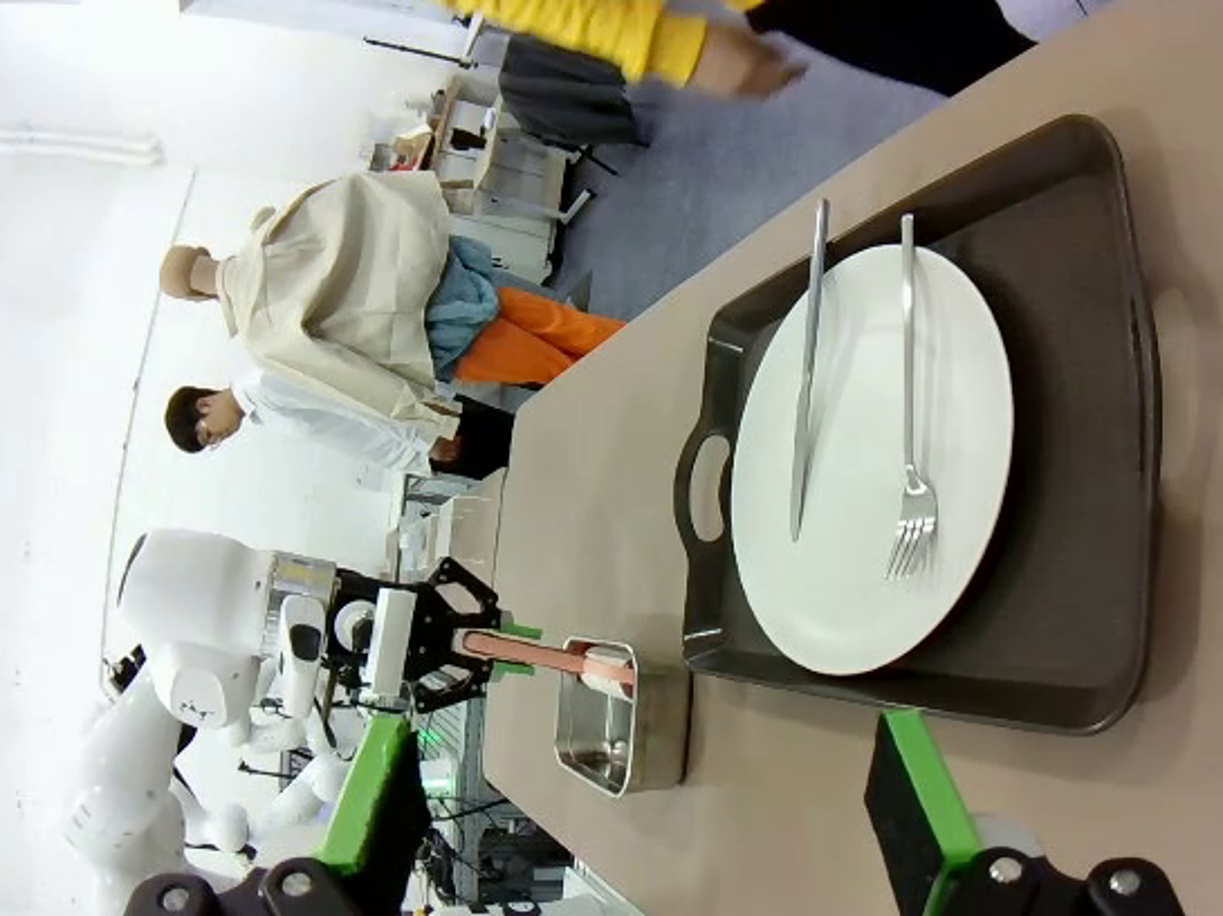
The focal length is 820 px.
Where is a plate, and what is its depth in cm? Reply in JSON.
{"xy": [829, 609], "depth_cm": 48.9}
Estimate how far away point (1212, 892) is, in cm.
25.1
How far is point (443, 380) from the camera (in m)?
2.14
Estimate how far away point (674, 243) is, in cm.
285.9
